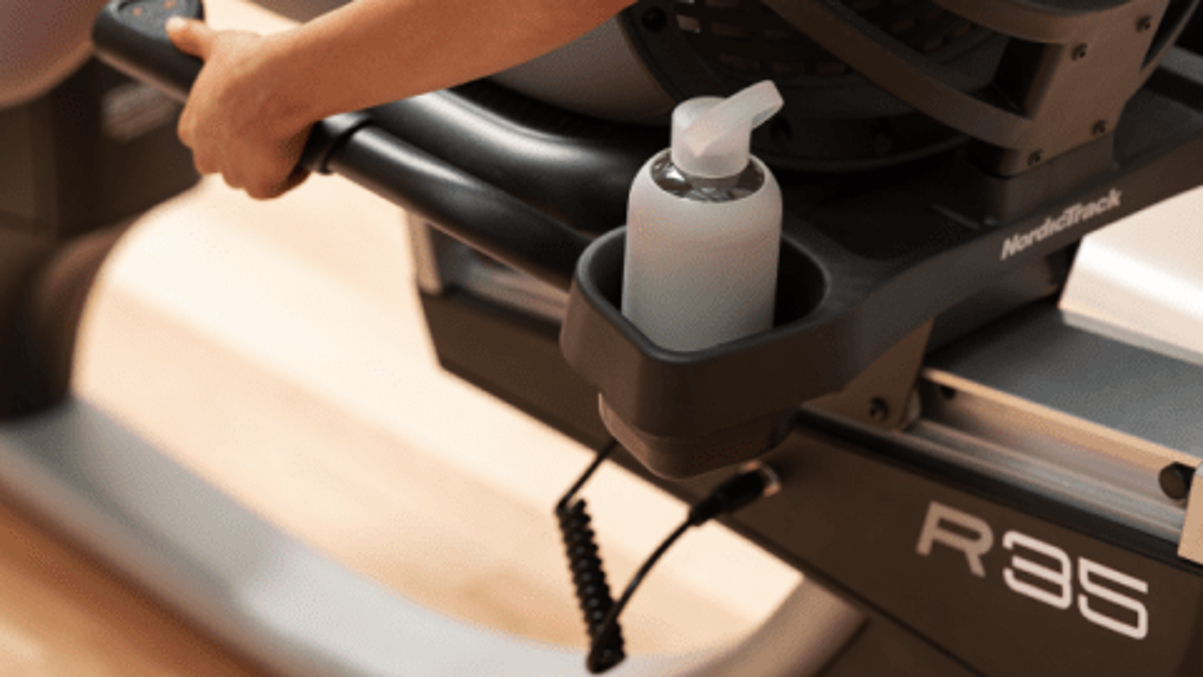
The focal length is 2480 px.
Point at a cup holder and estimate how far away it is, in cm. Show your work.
Location: (700, 382)
Edge pixels: (565, 357), (848, 377)
Size in the image = √((848 - 565)² + (377 - 357)²) = 284 px
Physical size ≈ 13.7 cm
Depth = focal length · physical size / size in the image = 2480 · 13.7 / 284 = 119.6 cm
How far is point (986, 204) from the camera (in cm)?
129.6
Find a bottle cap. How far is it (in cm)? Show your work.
Location: (720, 131)
Edge pixels: (677, 164), (775, 89)
Size in the image = √((775 - 677)² + (164 - 89)²) = 123 px
Physical size ≈ 5.9 cm
Depth = focal length · physical size / size in the image = 2480 · 5.9 / 123 = 119.0 cm
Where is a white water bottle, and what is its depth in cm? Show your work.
Location: (705, 226)
Edge pixels: (685, 349), (728, 99)
Size in the image = √((728 - 685)² + (349 - 99)²) = 254 px
Physical size ≈ 12.3 cm
Depth = focal length · physical size / size in the image = 2480 · 12.3 / 254 = 120.1 cm
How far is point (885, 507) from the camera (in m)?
1.39
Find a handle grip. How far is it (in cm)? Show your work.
Location: (354, 146)
Edge pixels: (98, 16), (575, 262)
Size in the image = √((575 - 98)² + (262 - 16)²) = 537 px
Physical size ≈ 30.1 cm
Depth = focal length · physical size / size in the image = 2480 · 30.1 / 537 = 139.0 cm
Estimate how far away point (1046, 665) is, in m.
1.37
